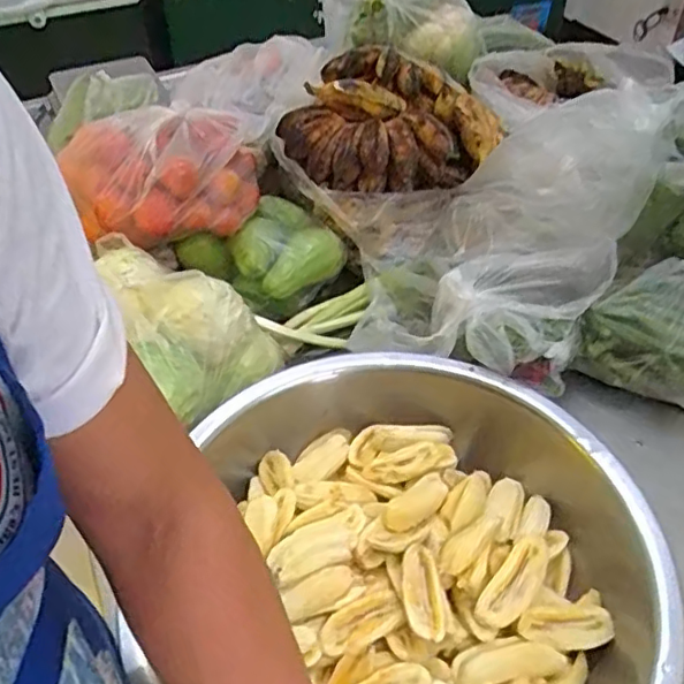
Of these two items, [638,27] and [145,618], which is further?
[638,27]

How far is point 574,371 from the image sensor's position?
849 millimetres

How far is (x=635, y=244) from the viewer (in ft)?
2.852

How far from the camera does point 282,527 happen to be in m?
0.605

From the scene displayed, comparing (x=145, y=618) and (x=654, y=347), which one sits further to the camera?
(x=654, y=347)

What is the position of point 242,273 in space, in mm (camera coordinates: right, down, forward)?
(-127, -87, 853)

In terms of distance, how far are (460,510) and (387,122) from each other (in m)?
0.491

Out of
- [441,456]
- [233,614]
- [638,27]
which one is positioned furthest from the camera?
[638,27]

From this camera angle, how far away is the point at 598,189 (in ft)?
2.439

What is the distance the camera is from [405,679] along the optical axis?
54.6cm

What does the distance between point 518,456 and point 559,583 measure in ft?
0.417

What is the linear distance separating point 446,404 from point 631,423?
0.858 ft

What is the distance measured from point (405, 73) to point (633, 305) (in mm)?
434

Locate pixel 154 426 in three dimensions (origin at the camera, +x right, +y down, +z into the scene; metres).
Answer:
(-0.106, 0.048, 0.379)

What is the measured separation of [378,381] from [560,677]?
332 millimetres

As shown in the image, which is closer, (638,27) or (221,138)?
(221,138)

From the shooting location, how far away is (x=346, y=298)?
0.869 metres

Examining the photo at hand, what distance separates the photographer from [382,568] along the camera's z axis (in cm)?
60.0

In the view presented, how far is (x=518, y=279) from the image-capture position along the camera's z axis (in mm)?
744

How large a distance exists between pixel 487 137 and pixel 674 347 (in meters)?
0.350

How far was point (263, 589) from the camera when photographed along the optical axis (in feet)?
1.344

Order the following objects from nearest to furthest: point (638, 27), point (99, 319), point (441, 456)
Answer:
point (99, 319), point (441, 456), point (638, 27)

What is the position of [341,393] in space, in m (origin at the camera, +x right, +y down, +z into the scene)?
(-0.001, 0.059, 0.770)
